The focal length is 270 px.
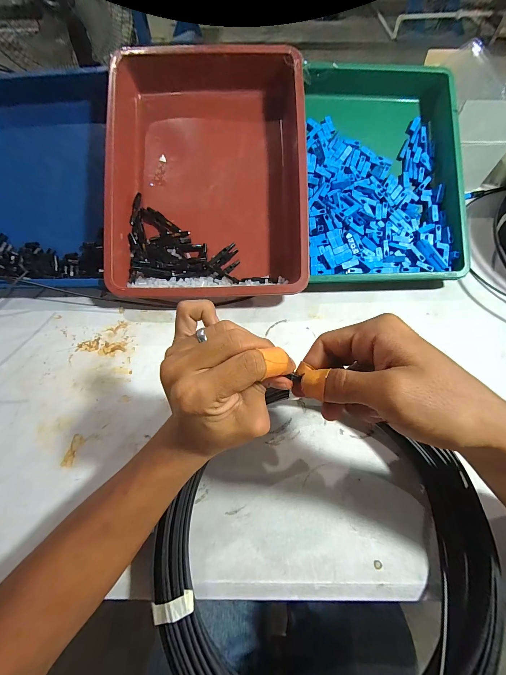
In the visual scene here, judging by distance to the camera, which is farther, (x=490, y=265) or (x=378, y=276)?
(x=490, y=265)

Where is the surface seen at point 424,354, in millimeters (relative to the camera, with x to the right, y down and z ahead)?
(97, 10, 155)

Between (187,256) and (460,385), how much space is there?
14.07 inches

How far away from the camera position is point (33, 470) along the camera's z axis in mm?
286

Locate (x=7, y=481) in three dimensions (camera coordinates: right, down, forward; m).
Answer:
(-0.252, 0.148, 0.280)

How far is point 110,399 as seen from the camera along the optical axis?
0.325 metres

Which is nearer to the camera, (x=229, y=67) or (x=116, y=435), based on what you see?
(x=116, y=435)

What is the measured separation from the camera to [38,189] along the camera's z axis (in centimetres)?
43.2

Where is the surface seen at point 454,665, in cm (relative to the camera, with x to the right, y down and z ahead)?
(14.8, 24.2, 20.1)

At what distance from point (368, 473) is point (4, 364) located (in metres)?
0.451

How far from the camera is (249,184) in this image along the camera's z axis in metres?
0.416

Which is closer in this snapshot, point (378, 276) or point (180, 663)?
point (180, 663)

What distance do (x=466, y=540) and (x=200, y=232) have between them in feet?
1.493

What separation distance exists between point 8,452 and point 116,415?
113mm

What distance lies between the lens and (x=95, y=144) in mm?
416

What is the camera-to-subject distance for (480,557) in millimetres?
224

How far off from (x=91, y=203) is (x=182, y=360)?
1.240ft

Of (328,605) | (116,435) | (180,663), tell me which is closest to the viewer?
(180,663)

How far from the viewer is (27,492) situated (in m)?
0.275

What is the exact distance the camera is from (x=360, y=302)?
0.393 meters

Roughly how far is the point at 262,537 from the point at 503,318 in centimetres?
42.5

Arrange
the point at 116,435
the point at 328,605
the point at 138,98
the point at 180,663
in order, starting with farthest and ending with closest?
the point at 138,98 > the point at 328,605 > the point at 116,435 > the point at 180,663

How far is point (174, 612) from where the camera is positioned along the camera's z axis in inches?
8.07
